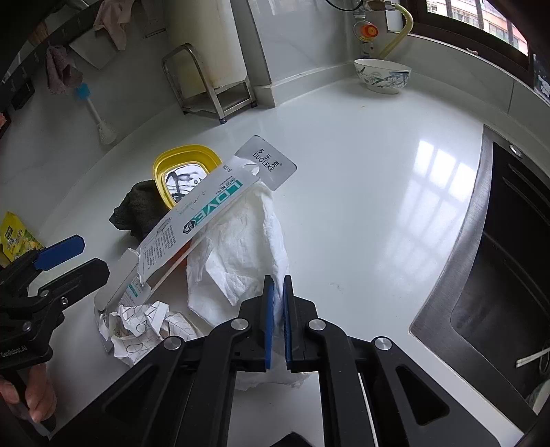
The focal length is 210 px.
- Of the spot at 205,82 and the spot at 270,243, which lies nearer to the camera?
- The spot at 270,243.
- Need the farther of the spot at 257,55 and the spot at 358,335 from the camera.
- The spot at 257,55.
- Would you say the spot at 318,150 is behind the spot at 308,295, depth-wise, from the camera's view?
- Yes.
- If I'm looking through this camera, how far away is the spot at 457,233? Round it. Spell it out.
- Thirteen centimetres.
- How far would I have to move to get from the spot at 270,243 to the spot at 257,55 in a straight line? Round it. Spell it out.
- Thirty-three centimetres.
